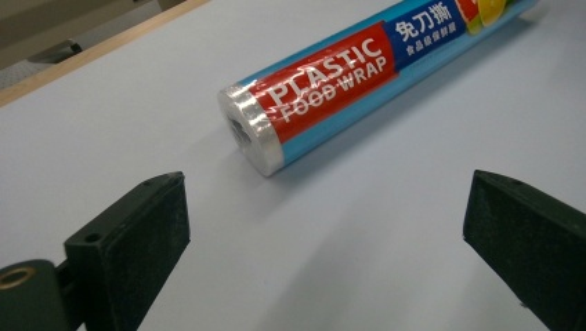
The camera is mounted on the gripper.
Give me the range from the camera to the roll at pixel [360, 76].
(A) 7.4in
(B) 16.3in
(A) 7.4in
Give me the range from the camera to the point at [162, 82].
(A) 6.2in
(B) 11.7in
(B) 11.7in
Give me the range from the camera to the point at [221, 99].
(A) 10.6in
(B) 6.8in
(B) 6.8in
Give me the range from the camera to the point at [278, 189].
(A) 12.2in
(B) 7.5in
(B) 7.5in
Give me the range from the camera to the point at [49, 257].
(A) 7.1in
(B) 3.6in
(A) 7.1in
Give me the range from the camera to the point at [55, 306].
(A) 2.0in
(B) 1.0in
(A) 2.0in
